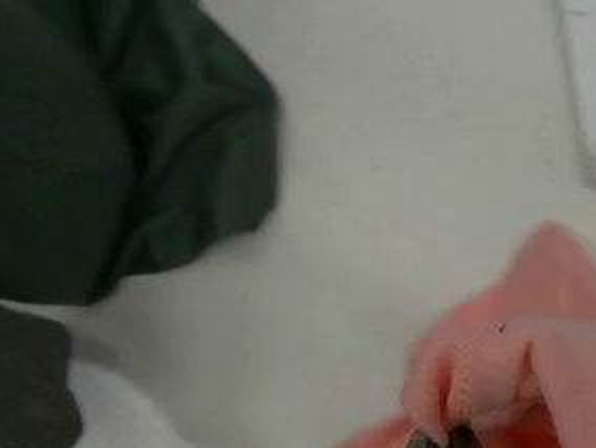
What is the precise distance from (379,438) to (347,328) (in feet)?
0.219

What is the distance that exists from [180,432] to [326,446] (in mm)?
88

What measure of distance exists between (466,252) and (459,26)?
0.137 meters

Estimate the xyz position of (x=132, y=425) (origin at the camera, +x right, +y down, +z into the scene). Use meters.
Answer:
(-0.096, 0.120, 0.506)

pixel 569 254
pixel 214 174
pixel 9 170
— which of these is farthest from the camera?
pixel 214 174

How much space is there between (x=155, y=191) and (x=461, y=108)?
0.185m

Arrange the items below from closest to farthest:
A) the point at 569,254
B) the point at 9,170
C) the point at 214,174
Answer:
the point at 9,170 → the point at 569,254 → the point at 214,174

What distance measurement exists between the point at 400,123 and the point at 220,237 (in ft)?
0.416

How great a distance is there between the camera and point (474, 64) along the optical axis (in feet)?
1.620

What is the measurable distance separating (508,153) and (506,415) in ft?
1.147

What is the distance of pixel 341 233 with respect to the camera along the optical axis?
0.495m

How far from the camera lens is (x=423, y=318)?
1.540 feet

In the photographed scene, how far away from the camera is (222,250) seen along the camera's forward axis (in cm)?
51.4

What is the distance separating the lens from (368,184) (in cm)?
49.6

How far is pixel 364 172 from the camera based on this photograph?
1.636 ft

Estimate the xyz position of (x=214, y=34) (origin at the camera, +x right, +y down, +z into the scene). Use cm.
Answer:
(-4.7, -11.2, 53.1)

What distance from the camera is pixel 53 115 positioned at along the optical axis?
43.7cm

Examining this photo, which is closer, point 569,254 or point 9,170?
point 9,170

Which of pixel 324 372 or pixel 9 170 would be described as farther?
pixel 324 372

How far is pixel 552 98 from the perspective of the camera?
47.6 cm

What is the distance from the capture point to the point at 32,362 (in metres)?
0.388

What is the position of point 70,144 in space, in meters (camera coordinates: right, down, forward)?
(-0.110, -0.038, 0.446)
